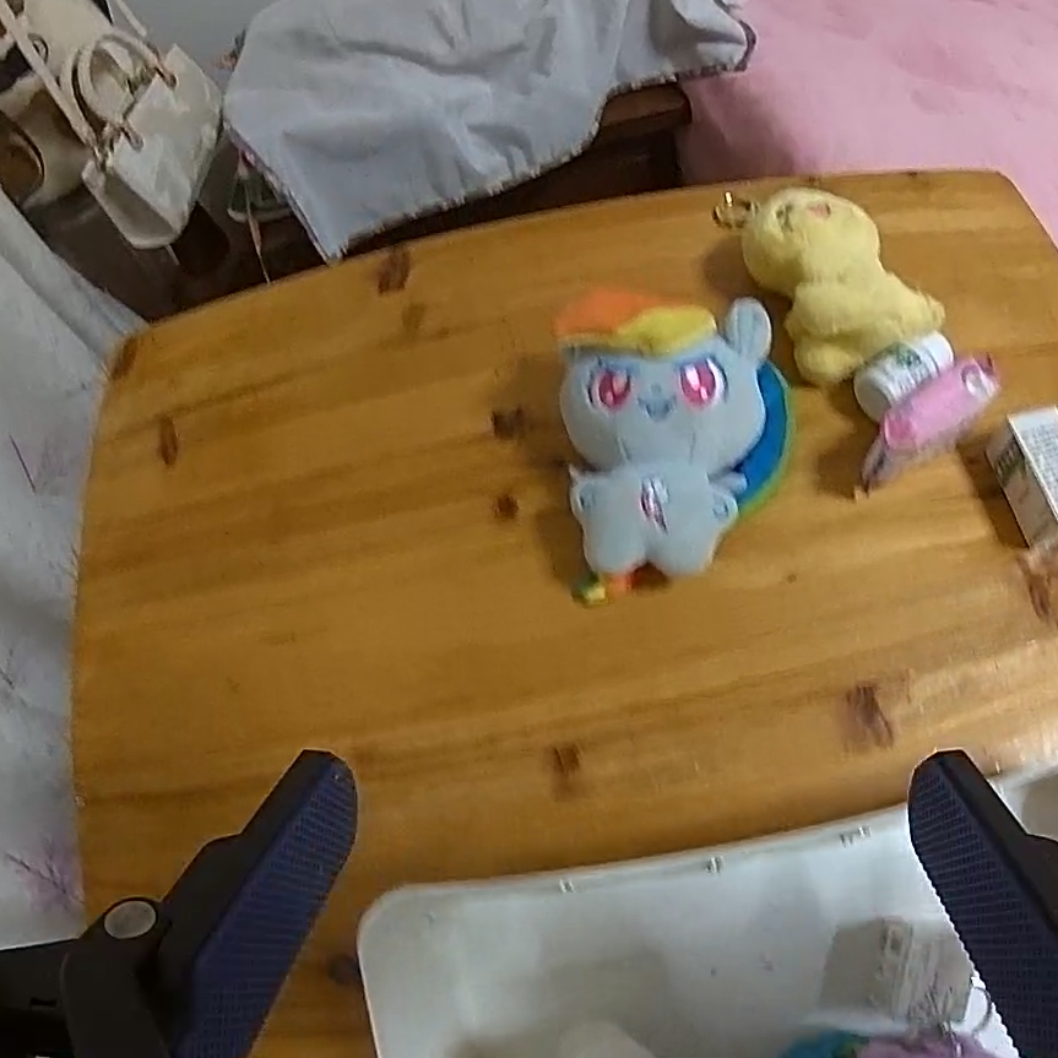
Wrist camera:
Does a 6 centimeters opening suffice to grasp the blue pony plush near (667, 441) across its width? Format: JSON
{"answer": false}
Between the wooden table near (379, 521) and the white tray near (612, 895), how far is it? In cm, please. Format: JSON
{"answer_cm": 21.4}
How far is the blue pony plush near (667, 441) from where the picture was taken? In cm, please. Format: JSON
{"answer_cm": 31.3}
